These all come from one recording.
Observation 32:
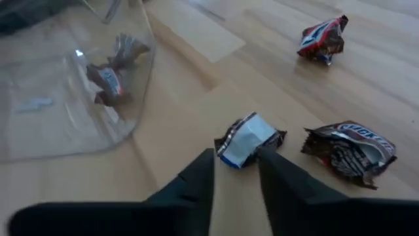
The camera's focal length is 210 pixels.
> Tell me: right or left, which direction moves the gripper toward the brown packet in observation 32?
Right
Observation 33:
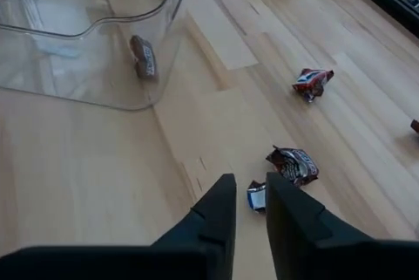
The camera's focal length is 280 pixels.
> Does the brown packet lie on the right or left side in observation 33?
Left
